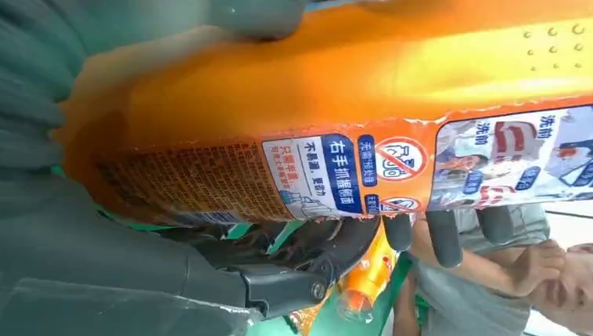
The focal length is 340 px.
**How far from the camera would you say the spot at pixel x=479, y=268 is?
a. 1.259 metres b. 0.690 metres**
b.

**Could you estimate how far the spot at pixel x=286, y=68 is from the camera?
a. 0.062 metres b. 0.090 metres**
b.

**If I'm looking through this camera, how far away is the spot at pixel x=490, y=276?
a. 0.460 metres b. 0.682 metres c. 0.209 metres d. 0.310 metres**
b.

